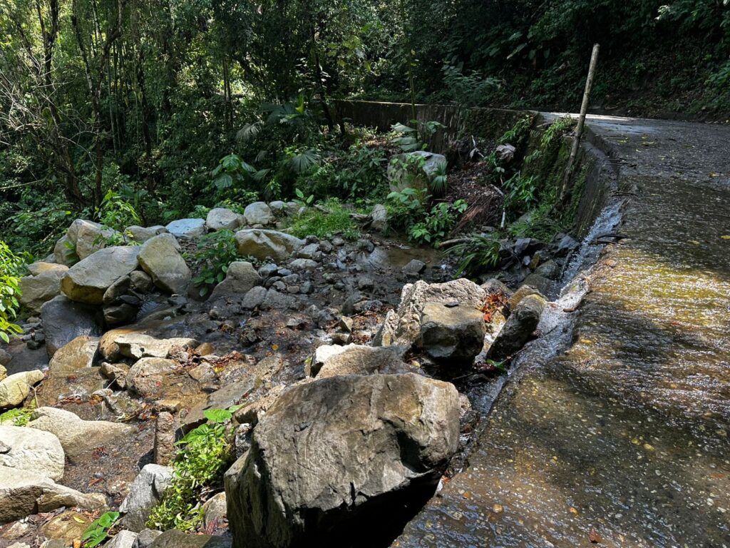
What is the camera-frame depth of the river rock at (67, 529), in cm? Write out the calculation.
Opposite edges: (41, 527), (87, 527)
True span across the view: about 30.8 cm
Apparent span = 87 - 41 = 46 px
Focal length: about 490 px
Distance from the camera = focal length * true span / apparent span = 490 * 30.8 / 46 = 328.1 cm
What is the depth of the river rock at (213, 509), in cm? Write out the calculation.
Opposite edges: (215, 494), (215, 530)
True span across the view: about 18.7 cm
Apparent span = 530 - 494 = 36 px
Distance from the camera = focal length * true span / apparent span = 490 * 18.7 / 36 = 254.5 cm
